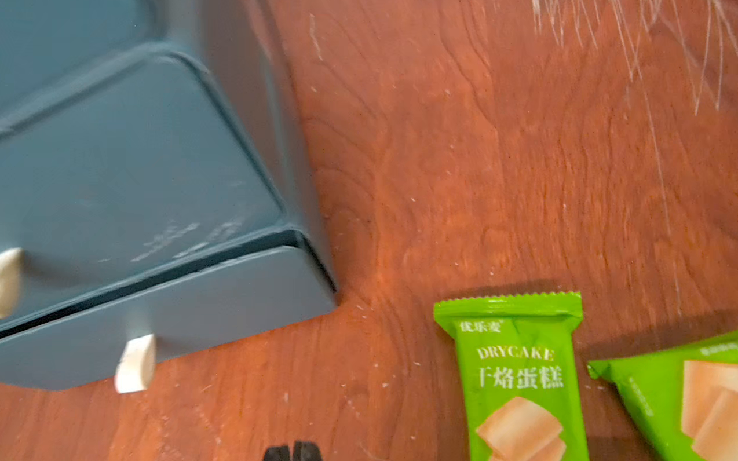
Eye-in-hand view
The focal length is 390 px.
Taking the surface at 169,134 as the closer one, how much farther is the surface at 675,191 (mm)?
104 mm more distance.

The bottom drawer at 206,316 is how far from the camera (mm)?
I'd estimate 167 mm.

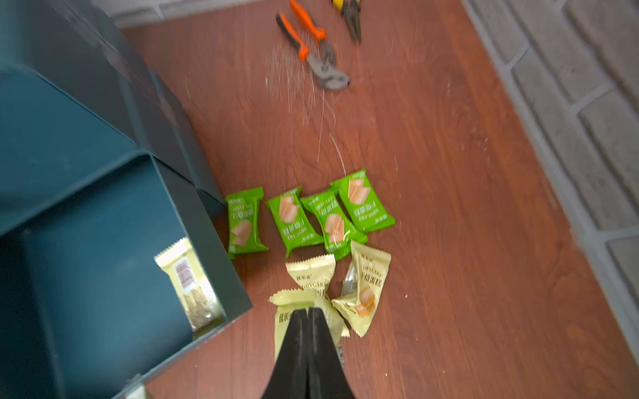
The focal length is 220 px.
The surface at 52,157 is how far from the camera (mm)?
I'd estimate 140 mm.

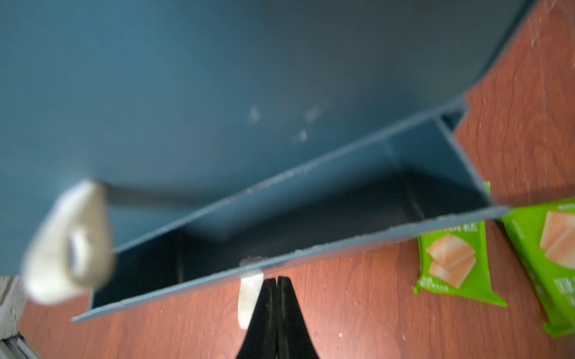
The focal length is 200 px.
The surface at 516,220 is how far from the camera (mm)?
I'd estimate 134 mm.

